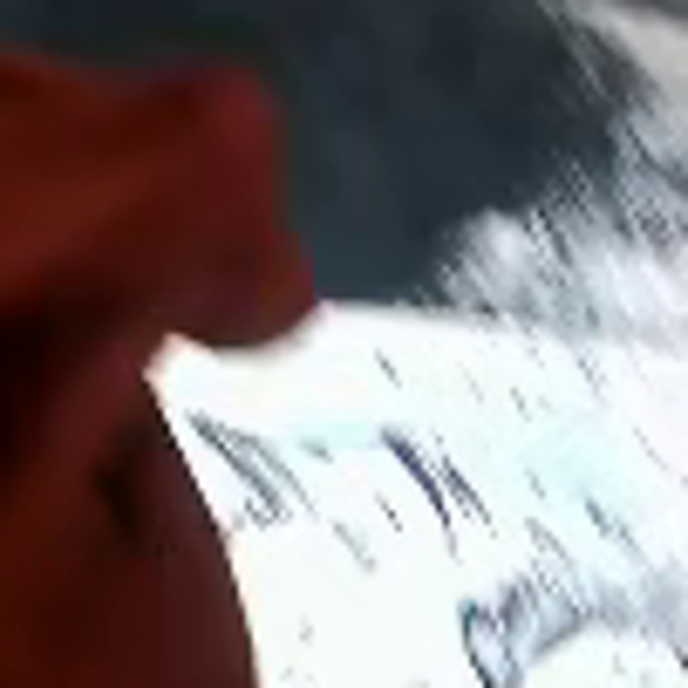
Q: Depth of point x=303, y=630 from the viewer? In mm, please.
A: 397 millimetres
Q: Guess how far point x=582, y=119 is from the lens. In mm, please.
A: 437 millimetres
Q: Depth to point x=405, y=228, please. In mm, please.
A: 414 millimetres
